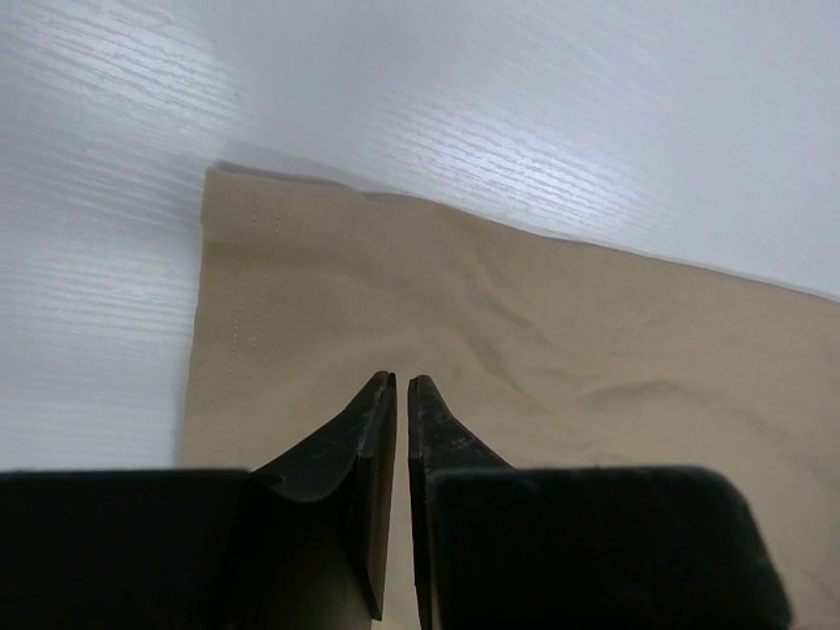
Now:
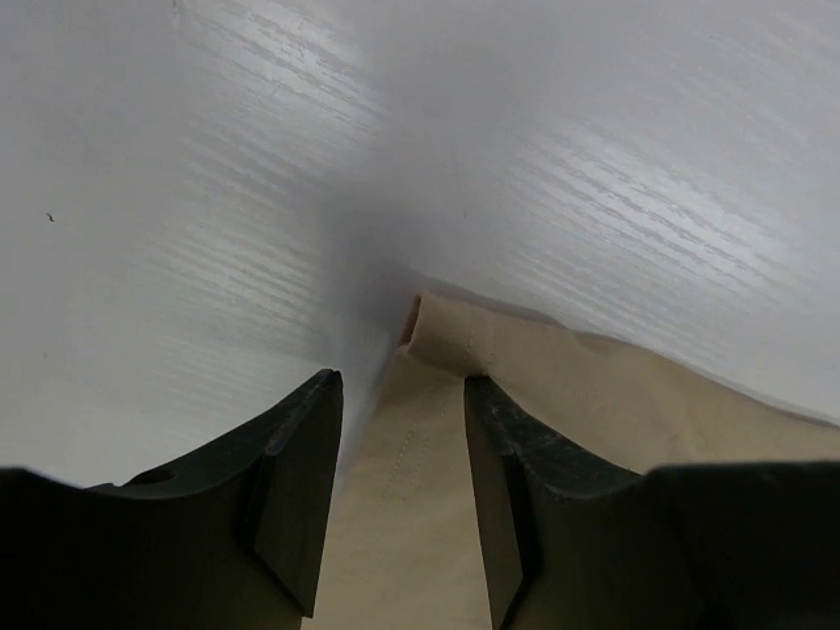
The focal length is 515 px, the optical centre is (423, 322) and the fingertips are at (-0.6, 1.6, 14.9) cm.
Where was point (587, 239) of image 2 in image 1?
[357, 124]
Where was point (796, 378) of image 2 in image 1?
[553, 207]
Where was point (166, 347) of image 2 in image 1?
out of view
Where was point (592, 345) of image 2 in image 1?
[378, 201]
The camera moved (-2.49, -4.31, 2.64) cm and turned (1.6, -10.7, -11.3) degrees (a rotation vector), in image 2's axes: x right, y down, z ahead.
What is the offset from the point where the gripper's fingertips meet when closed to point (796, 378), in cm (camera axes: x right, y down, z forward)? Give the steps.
Same point in image 1: (553, 207)
Lens distortion: small
Corrected for the turn = (553, 207) rotated by (-1.6, 10.7, 11.3) degrees = (681, 254)
Parallax in y = 254 - 378 = -124 px
Pixels from centre = 254 - 322 = -68 px
Depth = (focal length · move down - pixels from centre · move ahead) / parallax = (515 · (-4.31) - (-68) · 2.64) / (-124) = (-2219.65 - (-179.52)) / (-124) = -2040.13 / (-124) = 16.5 cm
Right of the camera = (x - centre x) · depth / focal length = (796 - 423) · 16.5 / 515 = 12.0 cm
Down from the camera = (y - centre y) · depth / focal length = (378 - 322) · 16.5 / 515 = 1.8 cm
Offset = (right, down, depth) - fingertips = (12.0, 1.8, 16.5) - (-0.6, 1.6, 14.9) = (12.6, 0.2, 1.6) cm
Would the fingertips close on that exact spot? no
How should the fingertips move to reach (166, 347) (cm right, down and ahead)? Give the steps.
Same point in image 1: out of view, so can't triangulate
Depth ≈ 15.4 cm
Right of the camera = (x - centre x) · depth / focal length = (166 - 423) · 15.4 / 515 = -7.7 cm
Down from the camera = (y - centre y) · depth / focal length = (347 - 322) · 15.4 / 515 = 0.7 cm
Offset = (right, down, depth) - fingertips = (-7.7, 0.7, 15.4) - (-0.6, 1.6, 14.9) = (-7.1, -0.9, 0.5) cm
Would the fingertips close on that exact spot? no
